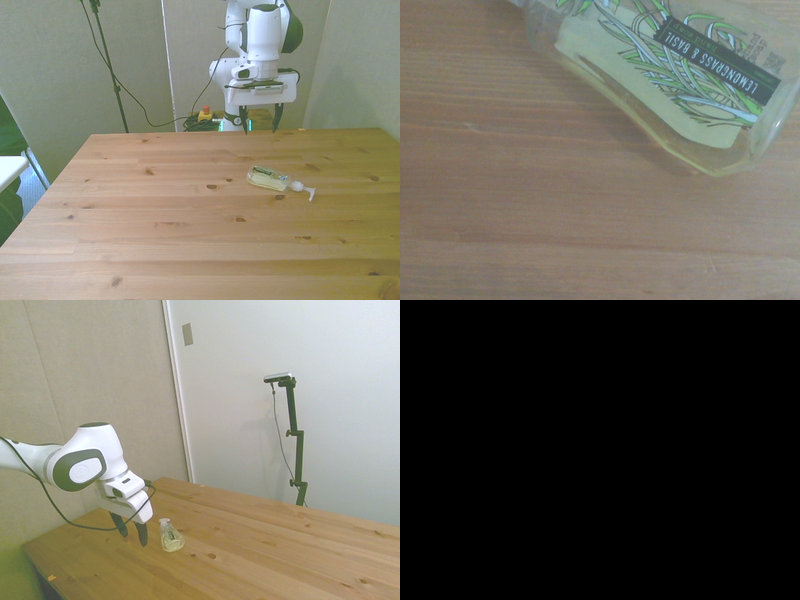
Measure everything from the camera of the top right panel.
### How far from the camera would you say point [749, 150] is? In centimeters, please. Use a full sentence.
The z-distance from the camera to point [749, 150] is 21.2 centimeters.

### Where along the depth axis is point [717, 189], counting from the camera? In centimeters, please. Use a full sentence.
Relative to the camera, point [717, 189] sits at a depth of 23.7 centimeters.

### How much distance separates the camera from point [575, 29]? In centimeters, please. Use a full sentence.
In camera coordinates, point [575, 29] has a depth of 22.5 centimeters.

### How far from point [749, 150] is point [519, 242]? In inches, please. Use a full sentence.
The real-world distance between point [519, 242] and point [749, 150] is approximately 4.3 inches.

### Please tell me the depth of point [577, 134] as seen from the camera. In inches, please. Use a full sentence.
In camera coordinates, point [577, 134] has a depth of 9.6 inches.

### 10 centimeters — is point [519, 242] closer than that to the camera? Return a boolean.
false

